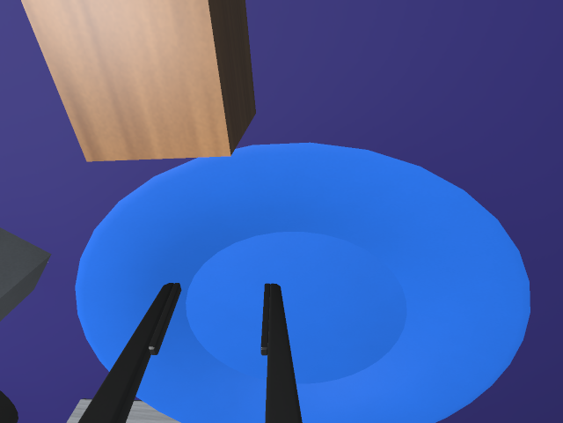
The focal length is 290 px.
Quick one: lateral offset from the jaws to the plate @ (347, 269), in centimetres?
5 centimetres to the right
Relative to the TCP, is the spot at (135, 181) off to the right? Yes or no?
no
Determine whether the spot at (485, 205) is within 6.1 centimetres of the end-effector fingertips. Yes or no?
no
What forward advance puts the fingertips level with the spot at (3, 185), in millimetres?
about 16 millimetres
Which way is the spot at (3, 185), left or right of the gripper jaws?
left
